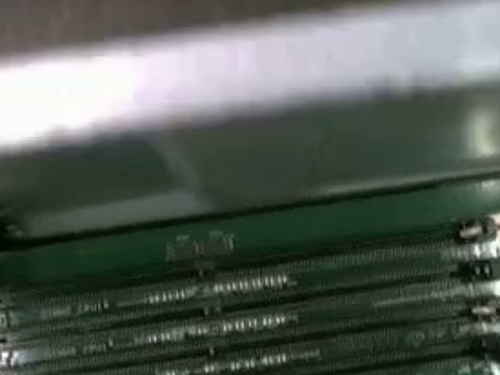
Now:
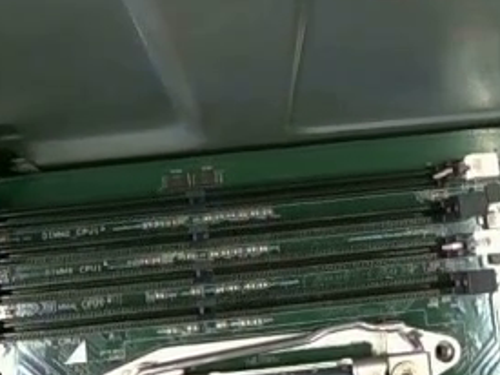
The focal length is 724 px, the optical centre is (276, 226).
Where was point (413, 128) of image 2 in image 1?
[436, 182]
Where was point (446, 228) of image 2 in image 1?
[476, 288]
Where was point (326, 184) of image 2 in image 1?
[345, 247]
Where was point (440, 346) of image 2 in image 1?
out of view
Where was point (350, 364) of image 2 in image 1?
out of view
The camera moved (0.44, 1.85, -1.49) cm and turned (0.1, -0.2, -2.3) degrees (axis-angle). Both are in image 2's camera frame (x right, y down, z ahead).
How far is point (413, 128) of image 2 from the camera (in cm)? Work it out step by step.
In image 1: (436, 182)
Lens distortion: small
Corrected for the turn = (436, 182) rotated by (-0.1, 0.2, 2.3) degrees = (440, 190)
Disparity in y = 190 - 128 = 62 px
Pixels from centre = 190 - 226 = -36 px
Depth = (focal length * move down - pixels from centre * move ahead) / disparity = (724 * 1.85 - (-36) * (-1.49)) / 62 = (1339.4 - 53.64) / 62 = 1285.76 / 62 = 20.7 cm
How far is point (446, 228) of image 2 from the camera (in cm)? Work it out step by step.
In image 1: (476, 288)
Lens distortion: small
Corrected for the turn = (476, 288) rotated by (-0.1, 0.2, 2.3) degrees = (476, 297)
Disparity in y = 297 - 228 = 69 px
Pixels from centre = 297 - 226 = 71 px
Depth = (focal length * move down - pixels from centre * move ahead) / disparity = (724 * 1.85 - 71 * (-1.49)) / 69 = (1339.4 - (-105.79)) / 69 = 1445.19 / 69 = 20.9 cm
